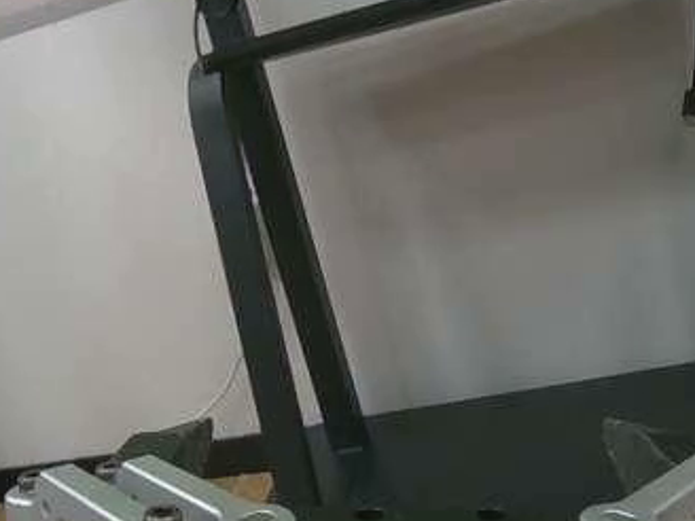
- Straight-line distance, the point at [473, 486] to the point at [505, 483]? Use centimetres. Format: JSON
- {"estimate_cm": 3.5}
- Guess how far the point at [473, 486] is from the lens. Use centimetres. Format: JSON
- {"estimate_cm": 89.0}
- Tell me if the point at [505, 483] is nearer to the camera than 140 centimeters. Format: JSON
- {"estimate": true}
